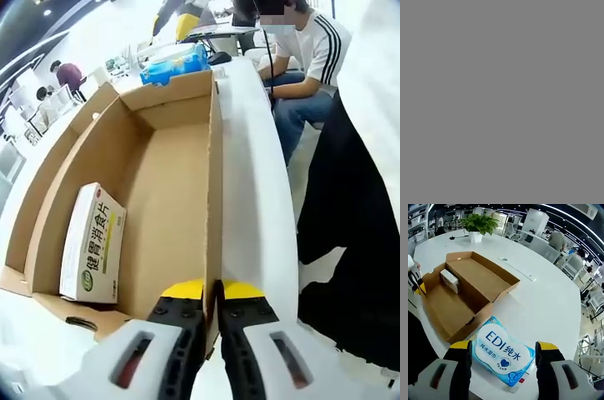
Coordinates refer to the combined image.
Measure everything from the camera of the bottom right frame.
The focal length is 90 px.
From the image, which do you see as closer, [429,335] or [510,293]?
[429,335]

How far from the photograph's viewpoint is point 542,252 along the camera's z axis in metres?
1.058

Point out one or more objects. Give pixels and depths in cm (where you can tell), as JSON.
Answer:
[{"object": "potted plant", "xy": [478, 224]}, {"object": "large white round table", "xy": [543, 306], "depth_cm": 39.9}]

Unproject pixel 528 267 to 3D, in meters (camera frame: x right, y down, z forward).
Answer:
(0.163, -0.247, 0.577)

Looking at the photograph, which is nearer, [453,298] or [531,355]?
[531,355]

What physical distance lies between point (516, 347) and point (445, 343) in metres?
0.227

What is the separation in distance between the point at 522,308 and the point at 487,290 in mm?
171

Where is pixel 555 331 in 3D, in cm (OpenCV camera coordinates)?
(23.5, 13.3, 33.7)

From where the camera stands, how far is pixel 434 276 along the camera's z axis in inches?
10.47

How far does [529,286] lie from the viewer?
0.456m

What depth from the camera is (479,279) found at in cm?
28.4

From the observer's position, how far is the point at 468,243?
25.78 inches

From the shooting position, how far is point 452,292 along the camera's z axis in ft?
1.018

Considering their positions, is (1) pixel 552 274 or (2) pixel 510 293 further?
(1) pixel 552 274

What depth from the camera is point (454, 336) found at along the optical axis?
0.159 meters

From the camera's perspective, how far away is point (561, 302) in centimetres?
46.5

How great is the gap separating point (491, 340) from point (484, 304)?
131 millimetres

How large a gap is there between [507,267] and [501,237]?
2.809ft
